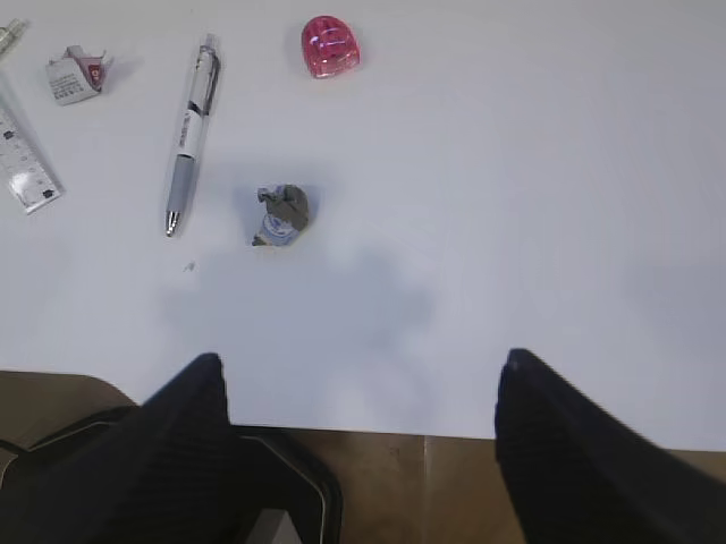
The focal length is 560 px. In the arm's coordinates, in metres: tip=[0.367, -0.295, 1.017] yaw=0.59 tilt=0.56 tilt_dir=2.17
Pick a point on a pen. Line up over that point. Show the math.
Pen: at (208, 61)
Spot straight below the gripper: (354, 339)
Offset right in the picture ~ -0.102 m
Offset up in the picture ~ 0.193 m
Picture right, in the arm's axes = (cos(yaw), sin(yaw)) = (cos(0.59), sin(0.59)) = (0.831, 0.556)
Picture up, in the arm's axes = (-sin(yaw), cos(yaw)) = (-0.556, 0.831)
Move = offset right * picture right + offset up * picture up = -0.102 * (0.831, 0.556) + 0.193 * (-0.556, 0.831) = (-0.192, 0.104) m
New position = tip + move = (0.367, -0.295) + (-0.192, 0.104) = (0.175, -0.191) m
Distance to move = sqrt((-0.192)**2 + 0.104**2) = 0.218 m
Lined up before the move (within 0.02 m)? 0.218 >= 0.02, so no
